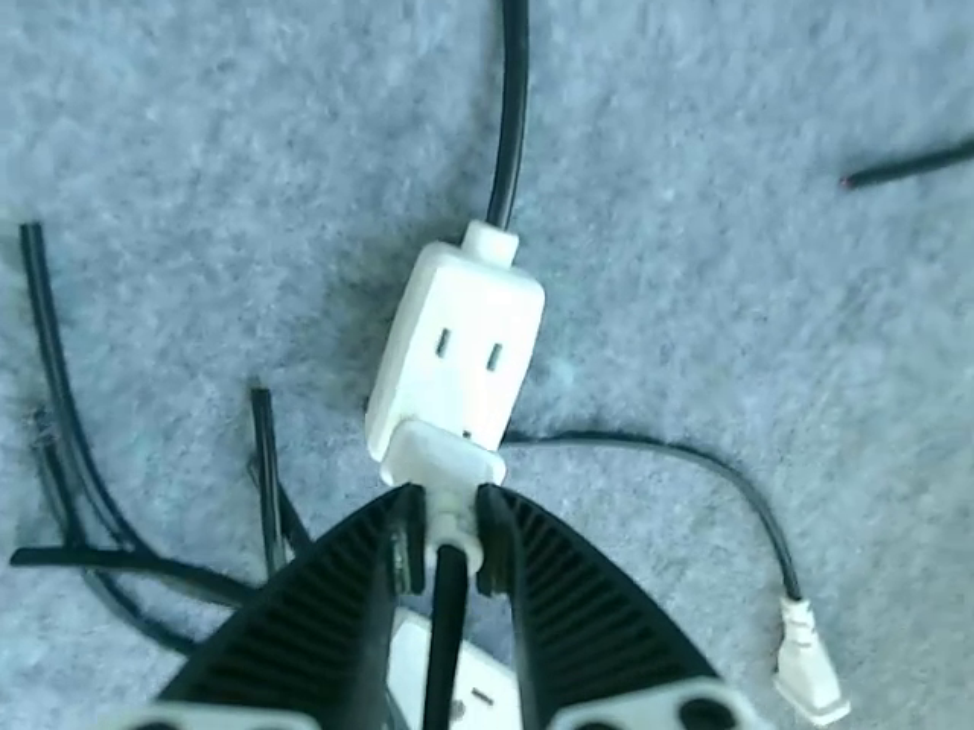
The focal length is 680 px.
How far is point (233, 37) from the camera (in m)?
0.135
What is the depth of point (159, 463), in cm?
16.0
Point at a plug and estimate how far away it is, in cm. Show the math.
Position in the image: (807, 680)
Endpoints: (777, 673), (826, 653)
Apparent size = sqrt((826 - 777)**2 + (673 - 653)**2) = 53 px
Real size ~ 1.7 cm
Distance = focal length * real size / apparent size = 680 * 1.7 / 53 = 21.8 cm
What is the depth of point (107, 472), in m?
0.159
